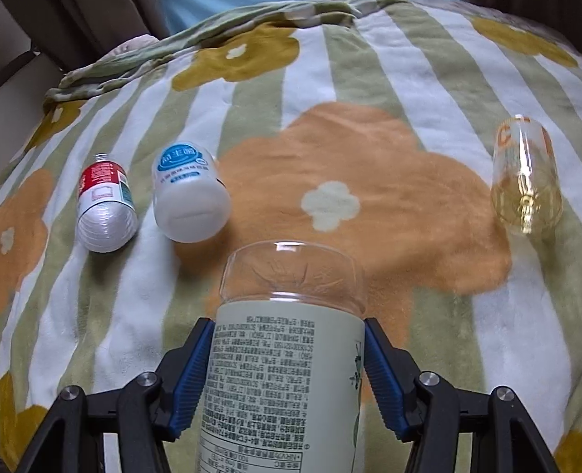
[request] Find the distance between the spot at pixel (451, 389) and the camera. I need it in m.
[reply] 0.065 m
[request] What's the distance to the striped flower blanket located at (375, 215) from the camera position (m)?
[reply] 0.195 m
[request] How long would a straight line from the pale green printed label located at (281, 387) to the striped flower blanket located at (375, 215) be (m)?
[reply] 0.149 m
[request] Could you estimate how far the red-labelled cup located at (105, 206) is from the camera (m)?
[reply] 0.211 m
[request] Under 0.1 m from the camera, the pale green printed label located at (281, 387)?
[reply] yes
